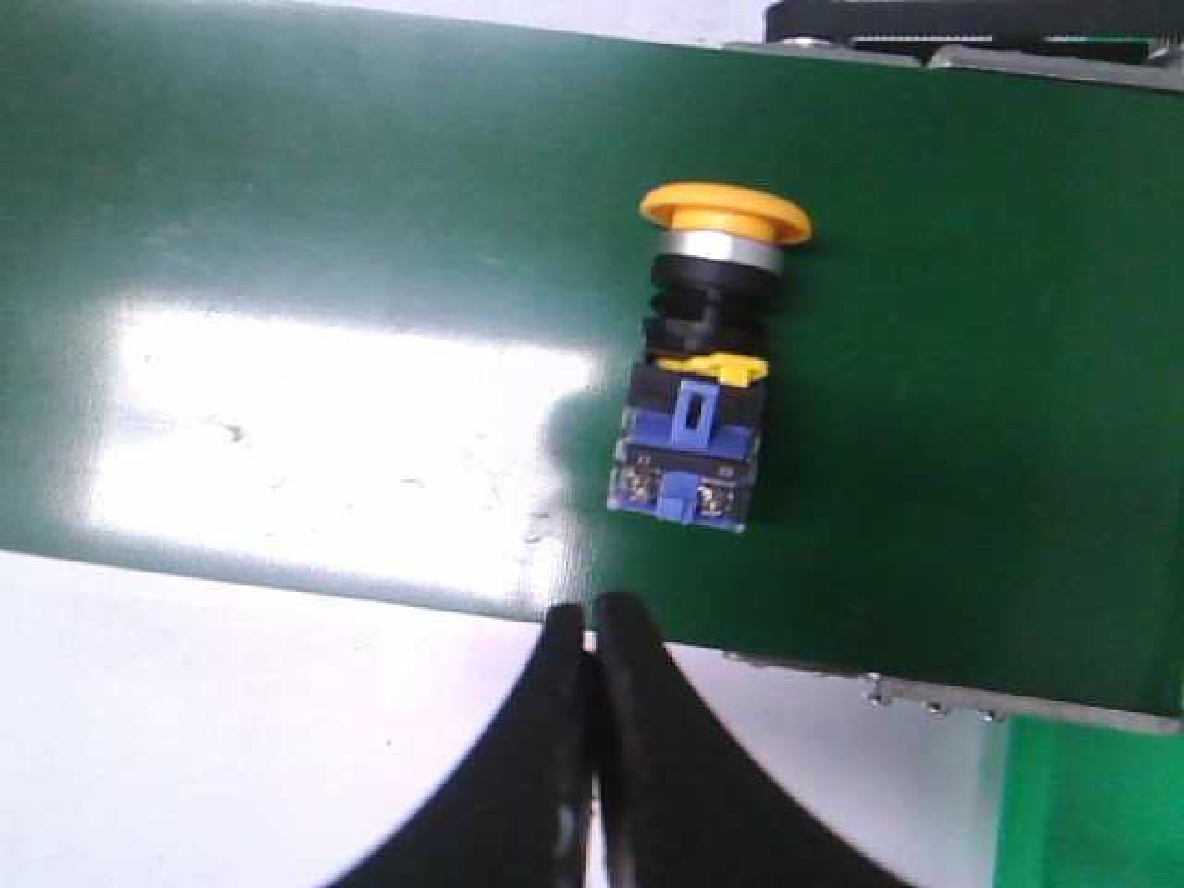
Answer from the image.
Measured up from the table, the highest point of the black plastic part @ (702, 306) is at 3.1 inches.
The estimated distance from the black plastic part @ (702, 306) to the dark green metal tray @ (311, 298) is 3.7 inches.
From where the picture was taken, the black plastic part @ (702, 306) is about 7.6 inches away.
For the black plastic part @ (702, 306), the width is 1.0 inches.
